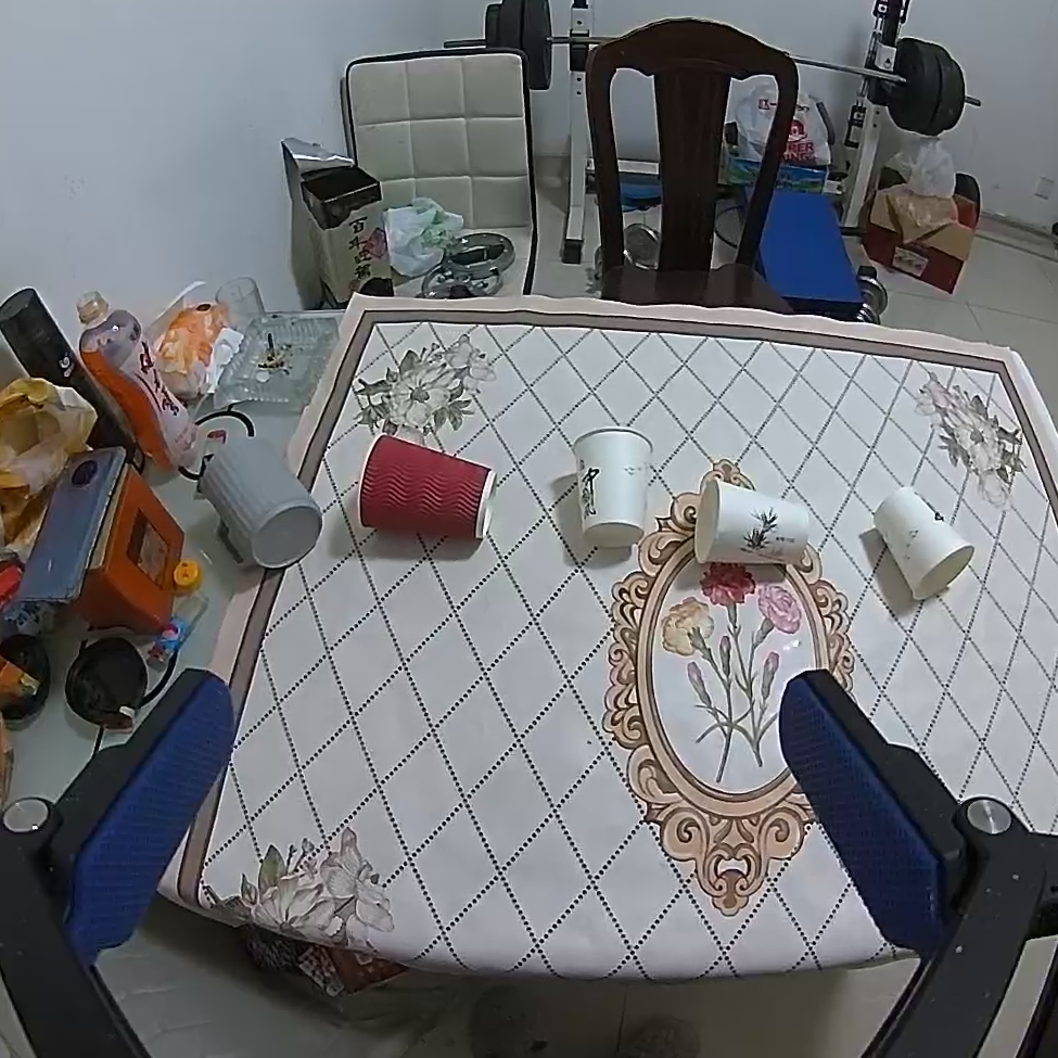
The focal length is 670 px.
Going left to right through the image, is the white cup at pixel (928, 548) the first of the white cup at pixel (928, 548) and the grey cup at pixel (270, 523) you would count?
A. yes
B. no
B.
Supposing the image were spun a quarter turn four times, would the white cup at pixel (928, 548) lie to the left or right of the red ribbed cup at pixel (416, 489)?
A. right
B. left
A.
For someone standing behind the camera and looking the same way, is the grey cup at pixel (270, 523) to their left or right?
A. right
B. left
B.
